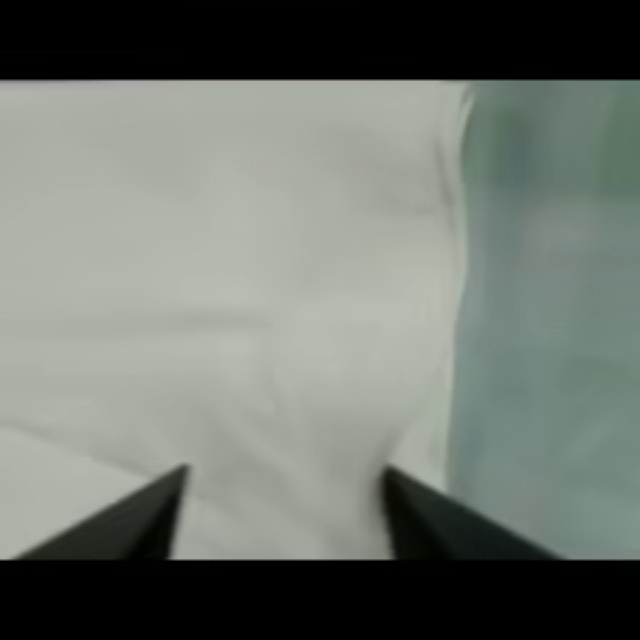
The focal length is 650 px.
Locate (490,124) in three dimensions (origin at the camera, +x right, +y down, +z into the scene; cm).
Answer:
(5.8, -6.3, 17.9)

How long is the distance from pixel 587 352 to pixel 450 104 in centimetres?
8.1

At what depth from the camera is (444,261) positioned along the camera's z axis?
20.1 cm

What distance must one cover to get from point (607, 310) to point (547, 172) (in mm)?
42

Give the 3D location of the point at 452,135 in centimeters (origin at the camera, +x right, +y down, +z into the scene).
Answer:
(4.9, -6.2, 18.4)

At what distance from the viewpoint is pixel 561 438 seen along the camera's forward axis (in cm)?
20.6

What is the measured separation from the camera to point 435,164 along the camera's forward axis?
190 millimetres

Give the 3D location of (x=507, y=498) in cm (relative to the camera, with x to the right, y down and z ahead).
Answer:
(7.9, 4.9, 22.5)

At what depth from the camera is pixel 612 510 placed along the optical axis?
0.21 m

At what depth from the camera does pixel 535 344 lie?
198mm

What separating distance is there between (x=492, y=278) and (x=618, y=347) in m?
0.04

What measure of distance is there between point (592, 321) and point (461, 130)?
0.07 m

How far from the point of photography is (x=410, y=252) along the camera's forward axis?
205 mm

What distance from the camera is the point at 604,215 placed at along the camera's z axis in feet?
0.57

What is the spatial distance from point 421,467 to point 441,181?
4.03 inches

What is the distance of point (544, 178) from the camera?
178 millimetres

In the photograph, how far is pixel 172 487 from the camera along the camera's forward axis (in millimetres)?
177
